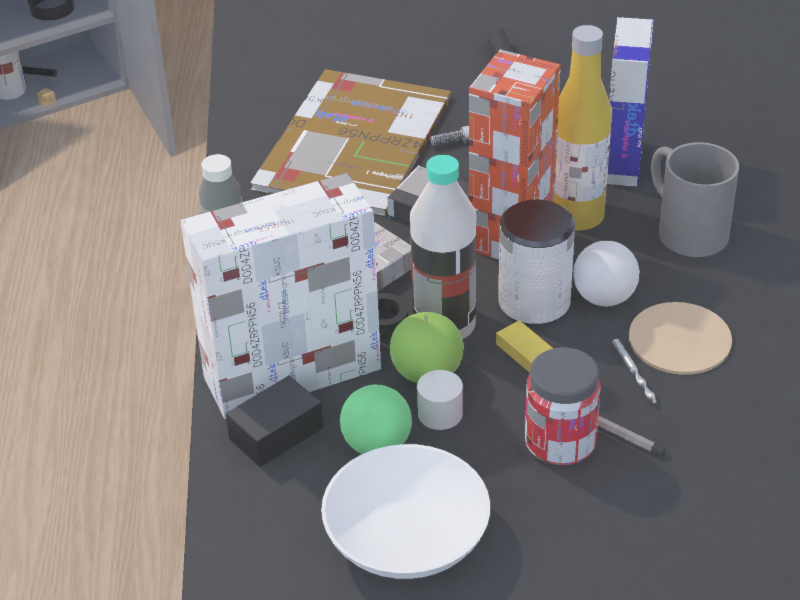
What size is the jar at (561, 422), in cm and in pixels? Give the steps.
Physical size ~ 10.8 cm
Opposite edges: (560, 464), (565, 348)
Apparent size = sqrt((565 - 560)**2 + (464 - 348)**2) = 116 px
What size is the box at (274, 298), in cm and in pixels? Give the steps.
Physical size ~ 17.4 cm
Opposite edges: (196, 321), (375, 270)
Apparent size = sqrt((375 - 196)**2 + (321 - 270)**2) = 186 px
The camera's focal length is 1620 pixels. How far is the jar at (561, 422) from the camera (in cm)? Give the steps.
Distance from the camera = focal length * physical size / apparent size = 1620 * 10.8 / 116 = 150.8 cm
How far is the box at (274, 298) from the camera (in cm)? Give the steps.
Distance from the camera = focal length * physical size / apparent size = 1620 * 17.4 / 186 = 151.5 cm
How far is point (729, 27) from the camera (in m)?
2.049
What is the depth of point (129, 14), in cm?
319.4
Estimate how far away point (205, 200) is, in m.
1.684
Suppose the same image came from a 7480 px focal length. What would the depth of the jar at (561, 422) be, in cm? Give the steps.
Distance from the camera = focal length * physical size / apparent size = 7480 * 10.8 / 116 = 696.4 cm
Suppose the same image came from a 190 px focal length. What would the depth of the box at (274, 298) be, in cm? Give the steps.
Distance from the camera = focal length * physical size / apparent size = 190 * 17.4 / 186 = 17.8 cm
